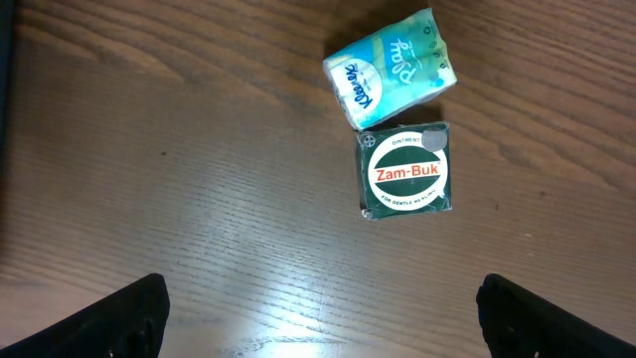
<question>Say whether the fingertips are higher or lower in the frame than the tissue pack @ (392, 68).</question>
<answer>The fingertips are lower in the frame.</answer>
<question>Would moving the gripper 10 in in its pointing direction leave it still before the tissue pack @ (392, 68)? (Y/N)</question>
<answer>N</answer>
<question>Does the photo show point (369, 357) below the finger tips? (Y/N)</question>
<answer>Y.</answer>
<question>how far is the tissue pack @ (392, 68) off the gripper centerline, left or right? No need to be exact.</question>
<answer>Maybe 5 cm to the right.</answer>
